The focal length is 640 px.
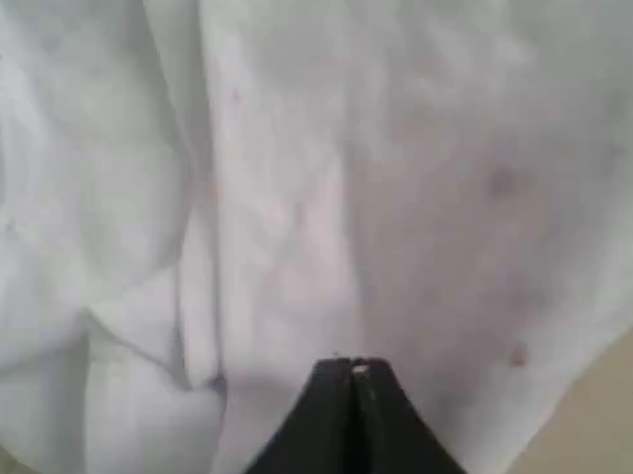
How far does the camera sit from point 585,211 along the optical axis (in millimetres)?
137

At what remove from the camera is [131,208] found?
0.564 feet

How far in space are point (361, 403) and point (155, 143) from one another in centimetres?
10.1

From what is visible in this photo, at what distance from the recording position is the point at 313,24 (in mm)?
149

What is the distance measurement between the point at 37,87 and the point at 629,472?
175 millimetres

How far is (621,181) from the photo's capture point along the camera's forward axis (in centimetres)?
13.3

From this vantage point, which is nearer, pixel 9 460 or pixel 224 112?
pixel 224 112

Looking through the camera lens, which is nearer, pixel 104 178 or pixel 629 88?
pixel 629 88

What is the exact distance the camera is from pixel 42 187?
17.7 cm

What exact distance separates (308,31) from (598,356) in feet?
0.326

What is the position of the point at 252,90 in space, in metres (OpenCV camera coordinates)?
(-0.015, -0.035, 0.154)

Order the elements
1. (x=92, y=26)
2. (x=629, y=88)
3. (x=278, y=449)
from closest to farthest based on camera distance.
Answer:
(x=278, y=449), (x=629, y=88), (x=92, y=26)

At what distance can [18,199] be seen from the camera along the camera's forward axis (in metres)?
0.178

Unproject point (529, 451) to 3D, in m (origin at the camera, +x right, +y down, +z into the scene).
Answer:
(0.051, 0.051, 0.151)

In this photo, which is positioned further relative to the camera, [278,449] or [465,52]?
[465,52]

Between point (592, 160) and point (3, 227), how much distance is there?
0.151 m

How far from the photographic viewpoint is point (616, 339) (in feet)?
0.458

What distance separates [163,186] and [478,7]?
89 millimetres

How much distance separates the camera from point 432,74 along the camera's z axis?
0.472 ft

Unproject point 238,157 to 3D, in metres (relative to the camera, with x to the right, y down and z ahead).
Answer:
(-0.019, -0.019, 0.154)

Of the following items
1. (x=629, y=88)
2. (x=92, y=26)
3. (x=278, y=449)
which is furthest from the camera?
(x=92, y=26)

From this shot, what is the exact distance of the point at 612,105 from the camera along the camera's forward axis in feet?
0.439

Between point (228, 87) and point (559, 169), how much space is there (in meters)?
0.079
